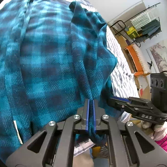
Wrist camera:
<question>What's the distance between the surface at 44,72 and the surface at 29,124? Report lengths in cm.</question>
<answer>Approximately 8.7 cm.</answer>
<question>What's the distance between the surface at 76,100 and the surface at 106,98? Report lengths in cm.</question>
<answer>Approximately 8.2 cm.</answer>
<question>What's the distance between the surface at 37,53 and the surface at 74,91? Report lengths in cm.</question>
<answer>Approximately 10.3 cm.</answer>
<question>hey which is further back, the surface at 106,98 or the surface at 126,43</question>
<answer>The surface at 126,43.</answer>
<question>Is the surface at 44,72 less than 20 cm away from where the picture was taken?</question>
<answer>Yes.</answer>
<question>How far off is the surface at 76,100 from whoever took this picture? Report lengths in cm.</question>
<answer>Approximately 14.6 cm.</answer>
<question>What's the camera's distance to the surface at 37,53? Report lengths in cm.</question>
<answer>Approximately 12.1 cm.</answer>
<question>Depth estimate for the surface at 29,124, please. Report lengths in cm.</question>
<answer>Approximately 8.1 cm.</answer>
